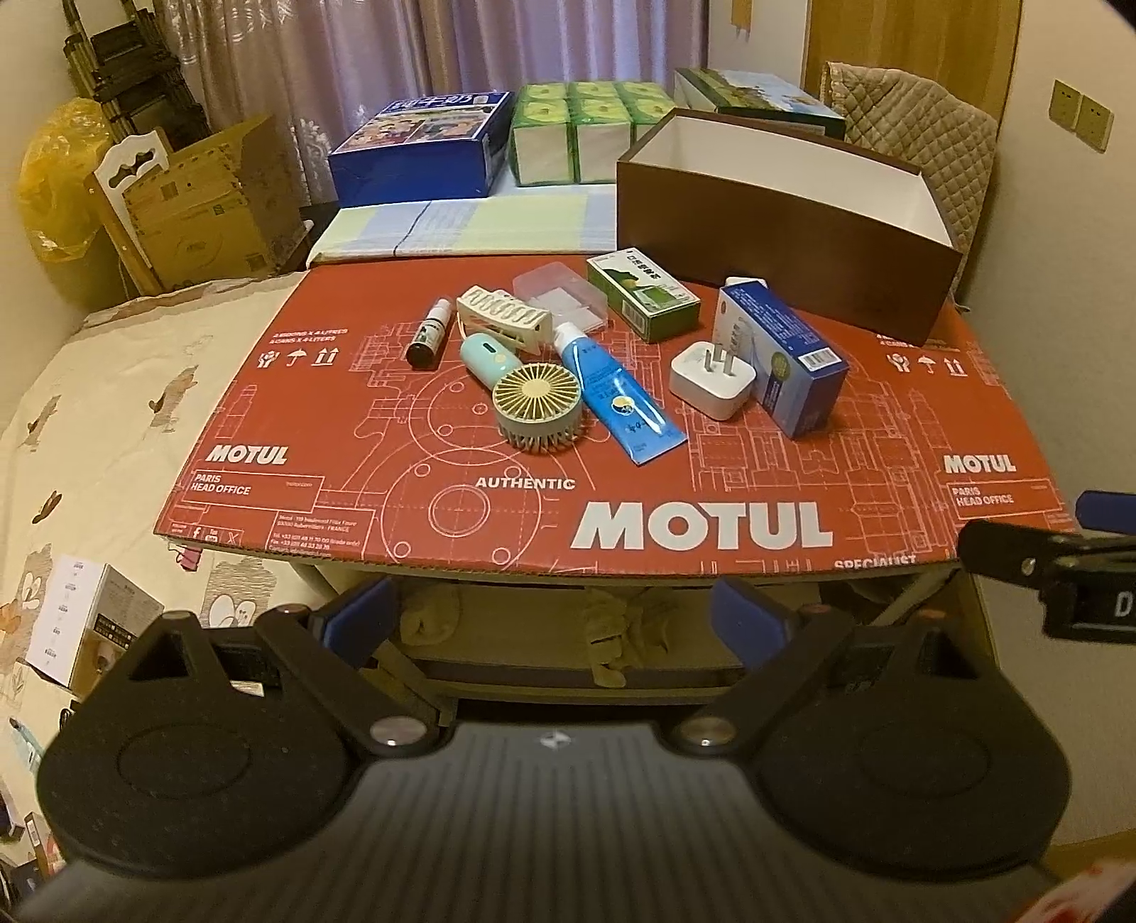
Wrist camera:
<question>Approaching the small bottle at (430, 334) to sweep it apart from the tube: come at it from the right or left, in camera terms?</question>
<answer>right</answer>
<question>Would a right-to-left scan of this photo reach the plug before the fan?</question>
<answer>yes</answer>
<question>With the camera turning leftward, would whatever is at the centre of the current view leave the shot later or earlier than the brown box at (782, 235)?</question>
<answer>later</answer>
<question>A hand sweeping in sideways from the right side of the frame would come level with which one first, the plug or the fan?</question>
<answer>the plug</answer>
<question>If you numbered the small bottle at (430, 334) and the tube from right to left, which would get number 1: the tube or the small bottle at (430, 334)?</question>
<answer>the tube</answer>
